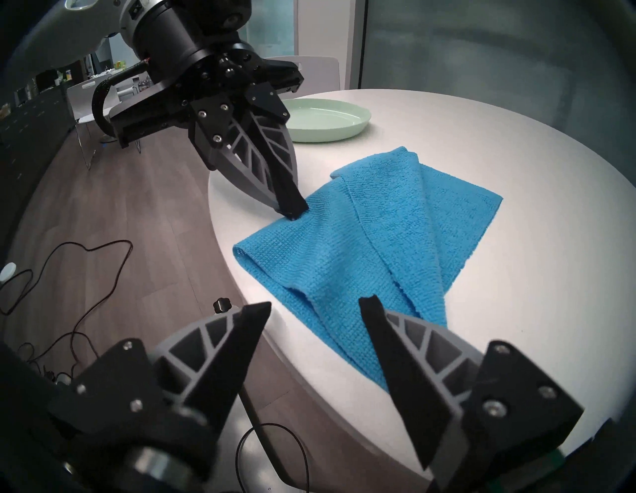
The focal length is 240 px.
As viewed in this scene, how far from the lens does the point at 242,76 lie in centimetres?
15.0

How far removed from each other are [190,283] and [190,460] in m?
1.176

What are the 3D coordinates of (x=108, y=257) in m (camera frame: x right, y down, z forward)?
(-1.116, 0.092, 1.163)

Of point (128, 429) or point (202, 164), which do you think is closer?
point (128, 429)

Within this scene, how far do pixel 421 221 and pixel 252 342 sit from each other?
14.4 cm

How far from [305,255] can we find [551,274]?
0.607 ft

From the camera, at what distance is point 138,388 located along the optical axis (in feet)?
0.167

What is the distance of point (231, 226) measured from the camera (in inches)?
7.32

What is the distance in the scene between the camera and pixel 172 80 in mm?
130

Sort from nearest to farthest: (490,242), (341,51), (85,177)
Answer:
1. (490,242)
2. (341,51)
3. (85,177)

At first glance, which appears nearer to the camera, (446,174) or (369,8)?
(446,174)

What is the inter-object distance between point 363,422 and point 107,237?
172.0 centimetres

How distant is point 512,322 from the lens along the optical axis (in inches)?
4.94

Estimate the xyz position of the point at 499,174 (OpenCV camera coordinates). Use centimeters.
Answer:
(22.8, -8.2, 27.0)

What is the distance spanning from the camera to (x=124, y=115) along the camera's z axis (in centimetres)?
12.4

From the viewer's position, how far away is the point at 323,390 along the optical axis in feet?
0.337

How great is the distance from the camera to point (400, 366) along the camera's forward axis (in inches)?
2.96
